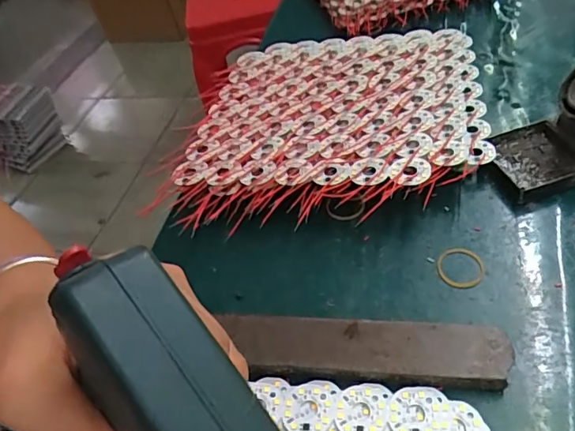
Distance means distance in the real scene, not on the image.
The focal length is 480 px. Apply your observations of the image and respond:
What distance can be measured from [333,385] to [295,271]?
0.320 ft

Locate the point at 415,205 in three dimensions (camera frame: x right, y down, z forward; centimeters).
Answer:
(9.8, -0.8, 36.3)

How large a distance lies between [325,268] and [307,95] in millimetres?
183

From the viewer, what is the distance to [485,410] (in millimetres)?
271

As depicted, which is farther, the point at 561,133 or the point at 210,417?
the point at 561,133

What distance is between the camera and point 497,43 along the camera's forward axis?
20.18 inches

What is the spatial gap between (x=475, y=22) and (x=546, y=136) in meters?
0.24

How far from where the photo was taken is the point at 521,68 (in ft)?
1.57

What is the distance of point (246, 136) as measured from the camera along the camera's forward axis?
43.2 cm

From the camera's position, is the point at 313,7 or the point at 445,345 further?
the point at 313,7

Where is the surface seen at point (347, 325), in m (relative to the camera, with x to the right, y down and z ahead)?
(0.038, 0.070, 0.306)

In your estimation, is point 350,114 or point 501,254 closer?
point 501,254

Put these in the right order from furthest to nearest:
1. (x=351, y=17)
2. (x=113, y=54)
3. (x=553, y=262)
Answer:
(x=113, y=54) > (x=351, y=17) > (x=553, y=262)

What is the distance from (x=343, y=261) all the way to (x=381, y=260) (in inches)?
1.09

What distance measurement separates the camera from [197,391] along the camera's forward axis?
4.99 inches

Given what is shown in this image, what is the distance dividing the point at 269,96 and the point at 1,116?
1.40m

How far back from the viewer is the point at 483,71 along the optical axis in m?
0.47

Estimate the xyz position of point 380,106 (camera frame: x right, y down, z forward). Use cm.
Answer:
(8.1, -9.5, 41.7)

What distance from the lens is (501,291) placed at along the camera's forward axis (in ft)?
1.04

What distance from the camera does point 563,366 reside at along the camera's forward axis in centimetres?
27.6

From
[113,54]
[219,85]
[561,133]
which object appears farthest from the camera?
[113,54]

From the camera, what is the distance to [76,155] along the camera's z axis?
167.0 cm

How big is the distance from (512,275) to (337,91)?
9.06 inches
